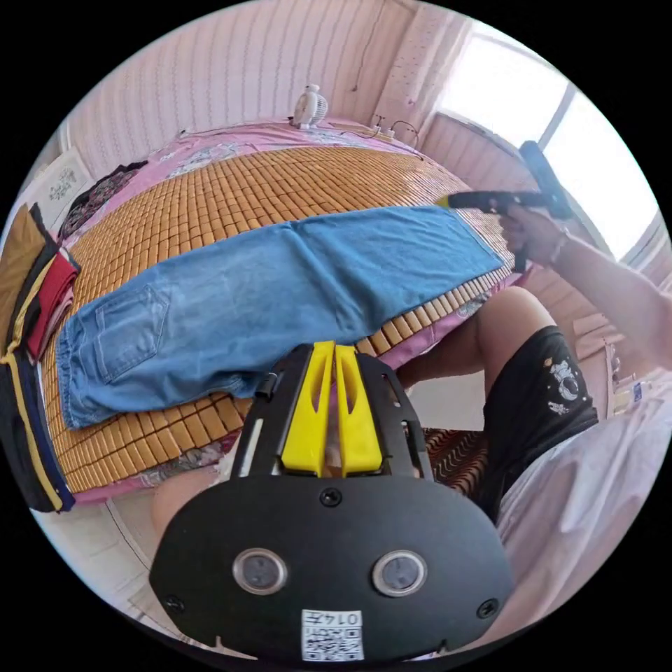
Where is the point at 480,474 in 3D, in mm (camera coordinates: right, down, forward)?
(274, 253, 269)

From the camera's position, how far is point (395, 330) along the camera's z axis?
0.339 meters

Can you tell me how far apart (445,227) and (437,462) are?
677 mm

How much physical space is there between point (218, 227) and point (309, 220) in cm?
22.1

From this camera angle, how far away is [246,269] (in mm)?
306

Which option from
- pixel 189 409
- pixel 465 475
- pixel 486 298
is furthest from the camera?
pixel 486 298

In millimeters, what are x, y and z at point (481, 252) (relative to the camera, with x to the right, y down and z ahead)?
(480, -303, 519)

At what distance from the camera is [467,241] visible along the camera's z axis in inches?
20.50

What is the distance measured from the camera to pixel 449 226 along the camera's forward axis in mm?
528

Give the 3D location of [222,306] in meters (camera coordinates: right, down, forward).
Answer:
(-0.178, -0.055, 0.271)

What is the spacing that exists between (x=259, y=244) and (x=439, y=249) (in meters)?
0.445

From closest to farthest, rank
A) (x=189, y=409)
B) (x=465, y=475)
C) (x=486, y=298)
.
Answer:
(x=189, y=409), (x=465, y=475), (x=486, y=298)

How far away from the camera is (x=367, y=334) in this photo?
314mm

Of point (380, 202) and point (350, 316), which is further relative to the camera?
point (380, 202)

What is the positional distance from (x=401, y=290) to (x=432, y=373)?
416mm

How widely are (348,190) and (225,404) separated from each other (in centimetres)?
64.9

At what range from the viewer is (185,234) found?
0.348m

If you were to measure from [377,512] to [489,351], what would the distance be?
0.512m

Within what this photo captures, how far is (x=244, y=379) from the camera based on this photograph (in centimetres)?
24.6

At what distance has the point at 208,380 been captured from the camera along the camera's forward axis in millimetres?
222

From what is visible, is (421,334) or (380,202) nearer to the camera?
(421,334)

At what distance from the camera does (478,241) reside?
0.549 meters

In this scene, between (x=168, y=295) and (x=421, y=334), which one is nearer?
(x=168, y=295)
